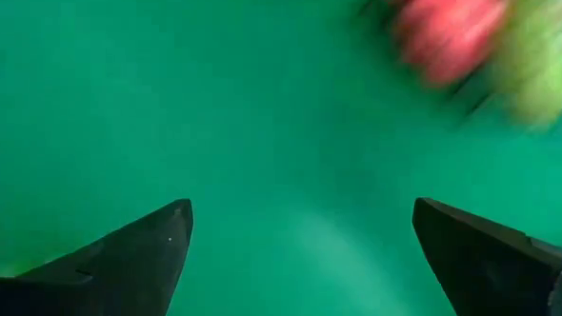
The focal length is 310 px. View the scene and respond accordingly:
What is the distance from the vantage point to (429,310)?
0.32m

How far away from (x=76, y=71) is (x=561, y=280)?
397 millimetres

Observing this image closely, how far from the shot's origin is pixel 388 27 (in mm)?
320

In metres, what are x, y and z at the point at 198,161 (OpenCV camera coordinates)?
(-0.086, 0.003, 0.321)

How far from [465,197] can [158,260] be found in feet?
1.06

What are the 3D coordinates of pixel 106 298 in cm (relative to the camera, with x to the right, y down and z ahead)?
(-3.5, 2.8, 6.0)

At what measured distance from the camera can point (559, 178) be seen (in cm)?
31.6

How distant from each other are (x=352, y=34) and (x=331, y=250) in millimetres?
224

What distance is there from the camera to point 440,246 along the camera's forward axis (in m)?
0.09

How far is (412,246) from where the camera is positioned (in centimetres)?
31.7

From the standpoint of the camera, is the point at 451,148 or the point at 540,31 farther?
the point at 451,148

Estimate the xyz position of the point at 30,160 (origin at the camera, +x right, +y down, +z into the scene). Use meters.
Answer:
(-0.267, 0.003, 0.323)

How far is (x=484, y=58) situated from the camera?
25.0 cm

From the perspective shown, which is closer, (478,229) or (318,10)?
(478,229)

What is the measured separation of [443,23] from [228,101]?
20.4cm

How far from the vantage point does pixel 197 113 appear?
0.32 metres

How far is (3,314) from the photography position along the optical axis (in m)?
0.04

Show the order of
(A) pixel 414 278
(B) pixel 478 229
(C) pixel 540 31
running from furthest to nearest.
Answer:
(A) pixel 414 278
(C) pixel 540 31
(B) pixel 478 229

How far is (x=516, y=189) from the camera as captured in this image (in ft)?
1.04

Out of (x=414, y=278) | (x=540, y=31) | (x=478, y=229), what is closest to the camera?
(x=478, y=229)

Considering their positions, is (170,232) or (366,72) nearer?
(170,232)

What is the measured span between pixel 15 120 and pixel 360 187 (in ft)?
1.23

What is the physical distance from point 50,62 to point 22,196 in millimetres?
147
